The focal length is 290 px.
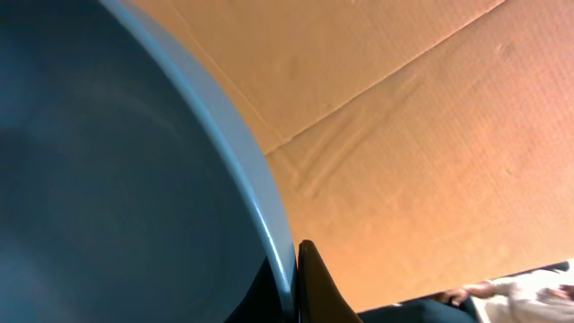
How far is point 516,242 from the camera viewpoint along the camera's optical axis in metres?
0.448

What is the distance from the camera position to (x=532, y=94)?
340 millimetres

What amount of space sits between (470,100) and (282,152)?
0.863ft

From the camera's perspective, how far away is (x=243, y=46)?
0.392 m

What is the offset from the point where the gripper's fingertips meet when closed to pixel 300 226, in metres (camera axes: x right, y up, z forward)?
(0.029, -0.087, 0.438)

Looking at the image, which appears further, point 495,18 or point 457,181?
point 457,181

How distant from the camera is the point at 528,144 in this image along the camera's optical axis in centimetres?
36.9

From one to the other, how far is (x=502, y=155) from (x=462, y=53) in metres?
0.153

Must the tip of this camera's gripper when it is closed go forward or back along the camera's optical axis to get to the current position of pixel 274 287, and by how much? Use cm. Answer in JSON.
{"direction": "back", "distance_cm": 3.0}

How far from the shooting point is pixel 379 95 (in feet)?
1.249

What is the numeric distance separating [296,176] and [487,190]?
0.280 meters

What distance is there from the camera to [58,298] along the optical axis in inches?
5.77

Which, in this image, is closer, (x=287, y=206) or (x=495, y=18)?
(x=495, y=18)

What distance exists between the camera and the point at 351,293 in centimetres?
60.2

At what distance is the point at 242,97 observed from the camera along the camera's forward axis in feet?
1.411

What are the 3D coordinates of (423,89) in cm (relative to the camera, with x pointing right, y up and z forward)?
(17.5, 8.9, 36.4)

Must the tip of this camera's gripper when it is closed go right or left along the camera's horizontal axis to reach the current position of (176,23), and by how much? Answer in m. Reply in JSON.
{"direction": "left", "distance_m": 0.149}

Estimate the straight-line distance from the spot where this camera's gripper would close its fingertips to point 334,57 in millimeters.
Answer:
327

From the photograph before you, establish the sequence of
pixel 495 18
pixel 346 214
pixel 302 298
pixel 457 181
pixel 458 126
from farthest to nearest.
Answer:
pixel 346 214, pixel 457 181, pixel 458 126, pixel 495 18, pixel 302 298

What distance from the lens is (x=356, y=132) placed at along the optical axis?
1.363 feet

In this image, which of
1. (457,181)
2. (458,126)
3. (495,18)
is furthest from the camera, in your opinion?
(457,181)

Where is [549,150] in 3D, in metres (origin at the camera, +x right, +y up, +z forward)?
(0.338, 0.012, 0.367)

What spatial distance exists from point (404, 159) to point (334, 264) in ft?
0.859

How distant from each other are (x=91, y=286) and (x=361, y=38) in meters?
0.351

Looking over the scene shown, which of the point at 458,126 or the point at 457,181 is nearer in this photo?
the point at 458,126

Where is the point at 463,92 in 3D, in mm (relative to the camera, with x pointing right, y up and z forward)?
(220, 83, 355)

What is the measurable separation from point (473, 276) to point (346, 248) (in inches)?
8.76
